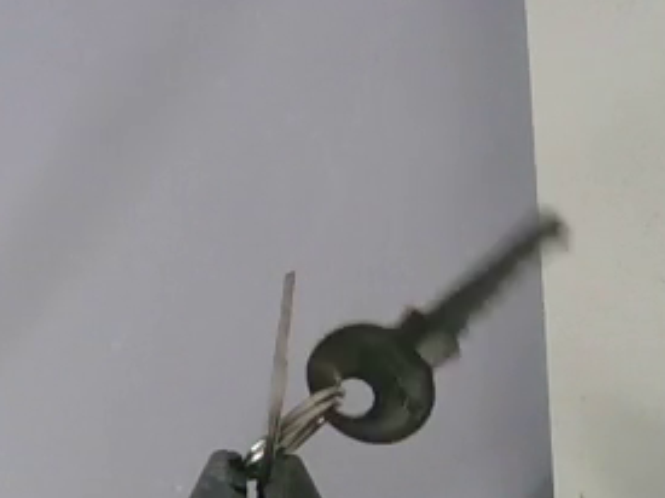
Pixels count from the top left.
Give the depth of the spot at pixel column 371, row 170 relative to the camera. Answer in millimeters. The spot at pixel column 371, row 170 sits about 827 millimeters away.
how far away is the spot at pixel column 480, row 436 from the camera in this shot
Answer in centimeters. 85.4 centimeters.
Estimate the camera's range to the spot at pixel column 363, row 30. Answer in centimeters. It's about 82.4 centimeters away.
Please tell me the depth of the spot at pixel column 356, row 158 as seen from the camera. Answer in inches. 32.4 inches.
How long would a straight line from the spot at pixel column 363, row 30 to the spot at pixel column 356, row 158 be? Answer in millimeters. I'd say 106 millimeters.
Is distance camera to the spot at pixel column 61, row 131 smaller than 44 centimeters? No.
